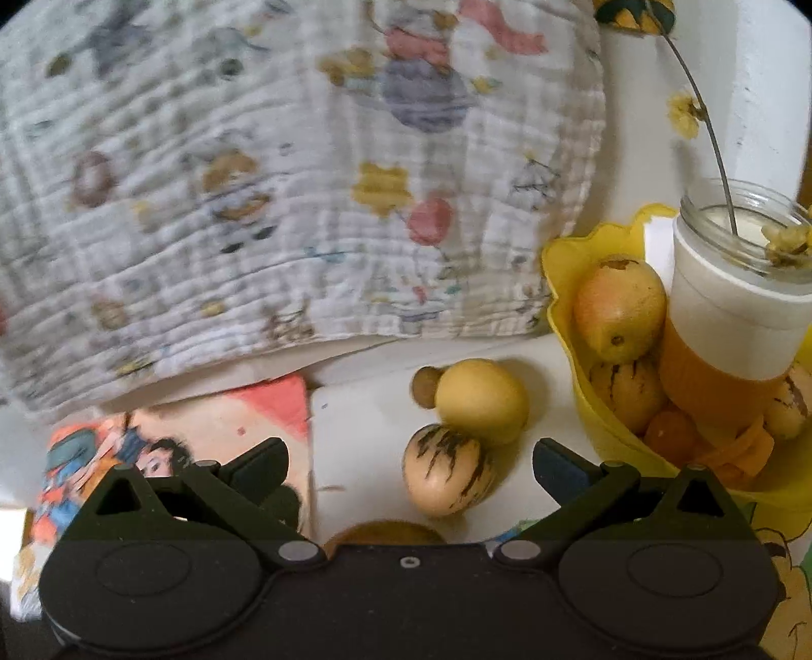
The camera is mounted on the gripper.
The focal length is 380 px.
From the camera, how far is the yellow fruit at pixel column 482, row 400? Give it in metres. 0.211
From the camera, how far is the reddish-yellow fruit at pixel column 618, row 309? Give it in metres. 0.172
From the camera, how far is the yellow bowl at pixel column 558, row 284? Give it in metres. 0.196
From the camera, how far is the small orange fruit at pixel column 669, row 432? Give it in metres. 0.162
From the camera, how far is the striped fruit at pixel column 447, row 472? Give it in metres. 0.190
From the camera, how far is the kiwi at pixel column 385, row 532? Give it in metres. 0.176
